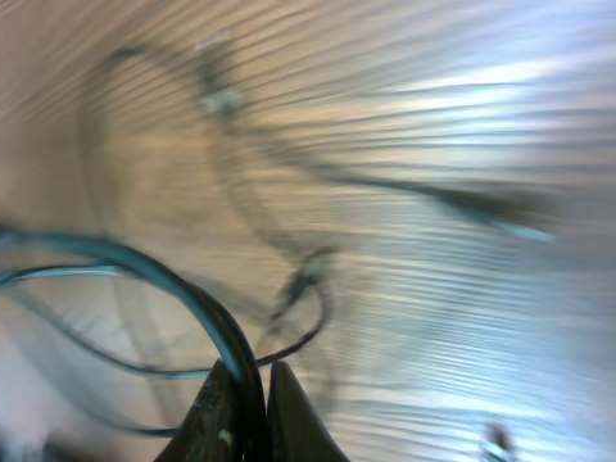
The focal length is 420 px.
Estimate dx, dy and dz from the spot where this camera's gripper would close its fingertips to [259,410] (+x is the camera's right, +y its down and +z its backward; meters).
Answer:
(0.001, -0.002, 0.019)

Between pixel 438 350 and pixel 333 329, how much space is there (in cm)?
6.1

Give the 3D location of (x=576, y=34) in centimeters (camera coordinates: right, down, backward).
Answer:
(10.2, -7.5, -16.9)

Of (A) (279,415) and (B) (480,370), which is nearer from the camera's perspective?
(A) (279,415)

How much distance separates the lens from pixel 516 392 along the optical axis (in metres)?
0.22

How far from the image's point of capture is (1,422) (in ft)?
1.95

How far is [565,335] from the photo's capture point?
200 mm

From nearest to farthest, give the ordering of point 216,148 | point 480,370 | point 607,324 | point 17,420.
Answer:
point 607,324 < point 480,370 < point 216,148 < point 17,420

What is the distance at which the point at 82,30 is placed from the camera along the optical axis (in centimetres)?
28.9

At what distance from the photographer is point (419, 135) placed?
0.672ft

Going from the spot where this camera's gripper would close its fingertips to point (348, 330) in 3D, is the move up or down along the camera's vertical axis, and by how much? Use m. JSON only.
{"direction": "down", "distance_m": 0.025}

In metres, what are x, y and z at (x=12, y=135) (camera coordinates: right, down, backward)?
(-0.283, -0.092, -0.369)

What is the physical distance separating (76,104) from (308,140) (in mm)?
210

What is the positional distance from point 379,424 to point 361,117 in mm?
183

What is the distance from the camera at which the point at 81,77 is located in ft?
0.99

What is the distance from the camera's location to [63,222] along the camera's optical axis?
36.6 cm

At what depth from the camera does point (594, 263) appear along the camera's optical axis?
0.615ft

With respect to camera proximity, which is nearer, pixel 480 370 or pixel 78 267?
pixel 480 370

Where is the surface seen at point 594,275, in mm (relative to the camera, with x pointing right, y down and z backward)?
(121, 19, -189)

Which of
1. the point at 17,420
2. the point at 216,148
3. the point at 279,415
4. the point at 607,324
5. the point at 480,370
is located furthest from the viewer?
the point at 17,420

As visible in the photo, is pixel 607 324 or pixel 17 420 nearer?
pixel 607 324

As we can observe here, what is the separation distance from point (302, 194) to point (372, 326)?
8.6cm

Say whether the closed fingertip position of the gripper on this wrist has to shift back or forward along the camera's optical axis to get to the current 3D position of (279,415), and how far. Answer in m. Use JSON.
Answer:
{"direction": "back", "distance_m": 0.027}

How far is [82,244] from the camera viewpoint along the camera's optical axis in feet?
1.18

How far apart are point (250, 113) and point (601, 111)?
0.540ft

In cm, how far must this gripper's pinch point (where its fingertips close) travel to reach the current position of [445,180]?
14.6

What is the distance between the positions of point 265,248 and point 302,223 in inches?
1.32
